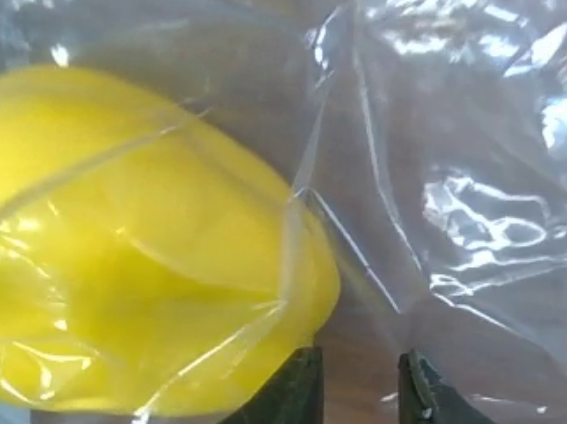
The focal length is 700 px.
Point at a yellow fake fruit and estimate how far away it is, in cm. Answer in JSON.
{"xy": [122, 263], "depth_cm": 15.0}
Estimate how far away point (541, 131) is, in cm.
19.4
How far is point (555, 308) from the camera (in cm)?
21.2
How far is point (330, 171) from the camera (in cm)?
18.8
